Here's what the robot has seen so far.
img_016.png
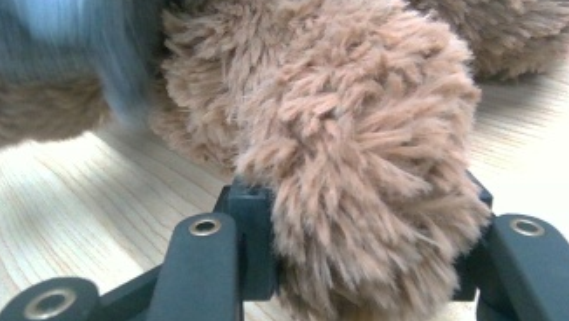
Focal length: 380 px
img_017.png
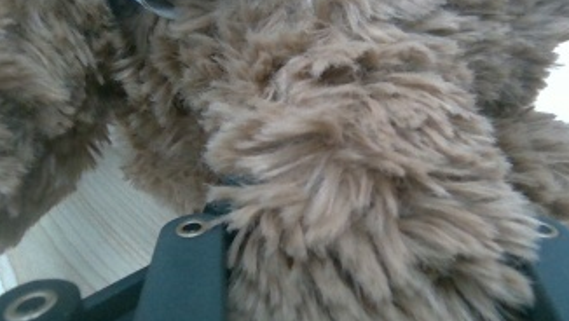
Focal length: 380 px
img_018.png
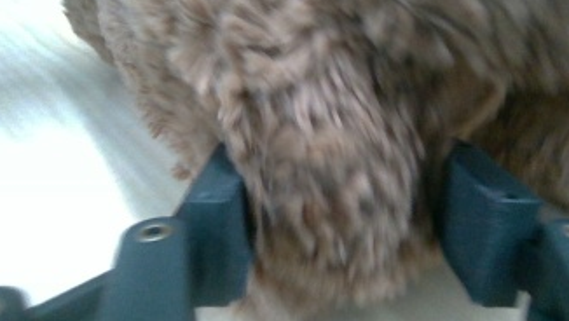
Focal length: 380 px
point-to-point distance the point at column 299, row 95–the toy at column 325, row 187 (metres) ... 0.019
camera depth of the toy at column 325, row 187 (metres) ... 0.075
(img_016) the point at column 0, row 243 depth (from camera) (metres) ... 0.243
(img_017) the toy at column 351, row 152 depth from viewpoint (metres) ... 0.070
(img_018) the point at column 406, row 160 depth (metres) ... 0.077
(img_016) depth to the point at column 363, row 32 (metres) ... 0.078
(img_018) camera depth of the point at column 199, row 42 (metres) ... 0.084
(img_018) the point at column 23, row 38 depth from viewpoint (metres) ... 0.306
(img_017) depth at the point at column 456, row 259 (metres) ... 0.062
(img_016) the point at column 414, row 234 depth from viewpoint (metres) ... 0.069
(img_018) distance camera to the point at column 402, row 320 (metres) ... 0.115
